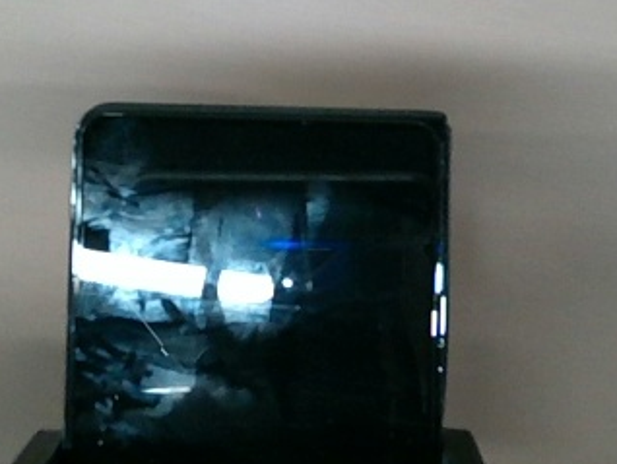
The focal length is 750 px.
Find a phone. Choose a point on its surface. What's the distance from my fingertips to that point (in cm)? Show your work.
Where the fingertips would meet: at (251, 459), depth: about 16.4 cm
Phone: at (260, 249), depth: about 13.3 cm
Forward = object depth - fingertip depth = 13.3 - 16.4 = -3.1 cm
Right of the fingertips: about 0.4 cm
Down from the fingertips: about -4.9 cm
Straight-line distance = sqrt(forward^2 + right^2 + down^2) = sqrt((-3.1)^2 + 0.4^2 + (-4.9)^2) = 5.8 cm
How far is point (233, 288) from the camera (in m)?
0.133
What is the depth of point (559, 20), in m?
0.182
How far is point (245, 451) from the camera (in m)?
0.132
